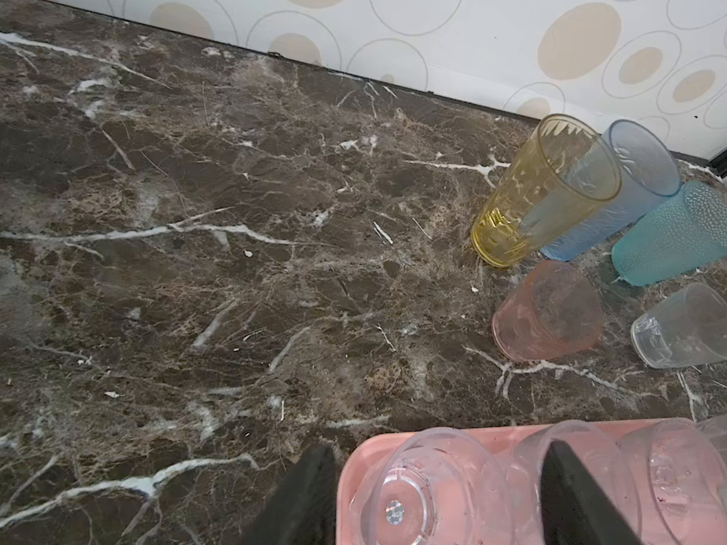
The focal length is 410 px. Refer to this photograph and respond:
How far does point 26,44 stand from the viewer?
14.96 inches

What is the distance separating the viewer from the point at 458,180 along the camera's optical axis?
1.453 ft

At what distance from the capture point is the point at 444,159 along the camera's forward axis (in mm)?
451

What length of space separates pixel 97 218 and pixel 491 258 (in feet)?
1.084

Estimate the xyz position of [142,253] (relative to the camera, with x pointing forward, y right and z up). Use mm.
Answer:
(334, -158, 15)

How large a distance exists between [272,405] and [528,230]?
24.1 cm

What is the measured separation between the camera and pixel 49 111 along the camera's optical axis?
0.362 m

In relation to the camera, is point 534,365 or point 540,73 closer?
point 534,365

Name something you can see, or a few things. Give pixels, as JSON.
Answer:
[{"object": "pink glass", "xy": [547, 312]}]

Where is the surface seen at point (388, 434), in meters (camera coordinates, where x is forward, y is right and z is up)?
(0.306, 0.021, -0.109)

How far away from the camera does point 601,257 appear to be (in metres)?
0.455

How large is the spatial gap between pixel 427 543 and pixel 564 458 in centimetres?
25.3

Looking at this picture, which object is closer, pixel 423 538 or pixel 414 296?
pixel 423 538

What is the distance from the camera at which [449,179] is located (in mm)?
440

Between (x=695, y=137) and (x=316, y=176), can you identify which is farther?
(x=695, y=137)

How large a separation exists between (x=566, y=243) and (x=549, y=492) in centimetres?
36.7

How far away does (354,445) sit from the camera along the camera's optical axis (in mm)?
315

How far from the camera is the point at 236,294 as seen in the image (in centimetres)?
33.8
